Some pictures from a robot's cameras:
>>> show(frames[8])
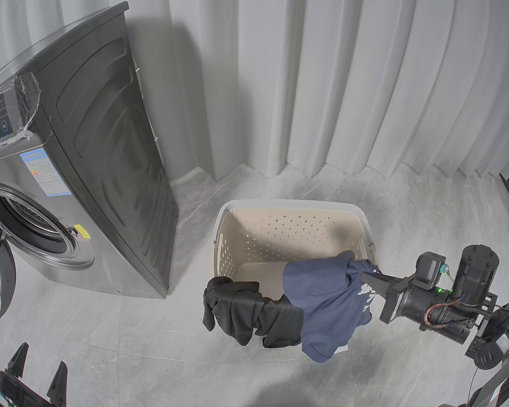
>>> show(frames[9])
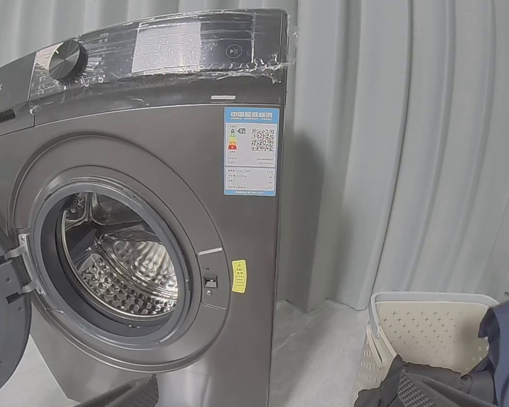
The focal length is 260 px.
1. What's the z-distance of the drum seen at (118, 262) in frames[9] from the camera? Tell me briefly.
Estimated at 71.3 cm.
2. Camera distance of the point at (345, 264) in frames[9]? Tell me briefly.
Approximately 102.7 cm.
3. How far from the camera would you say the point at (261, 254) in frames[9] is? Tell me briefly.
Close to 36.7 cm.
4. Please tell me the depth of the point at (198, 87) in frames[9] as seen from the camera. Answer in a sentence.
I'd estimate 31.5 cm.
